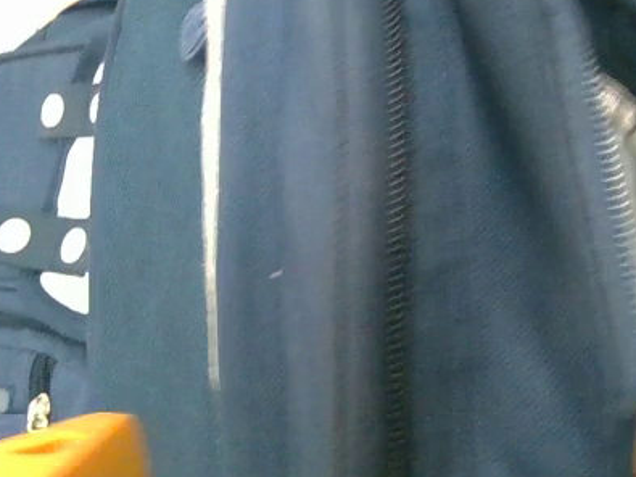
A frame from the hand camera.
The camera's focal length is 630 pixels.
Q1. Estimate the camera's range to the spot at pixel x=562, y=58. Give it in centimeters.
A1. approx. 9.4 cm

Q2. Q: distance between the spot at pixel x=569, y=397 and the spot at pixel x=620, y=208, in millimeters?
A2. approx. 30 mm

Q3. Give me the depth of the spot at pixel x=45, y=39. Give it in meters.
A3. approx. 0.339 m

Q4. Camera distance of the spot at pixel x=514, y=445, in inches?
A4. approx. 3.8 in

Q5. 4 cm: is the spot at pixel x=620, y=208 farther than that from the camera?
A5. yes

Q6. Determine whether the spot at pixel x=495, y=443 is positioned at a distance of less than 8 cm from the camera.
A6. no

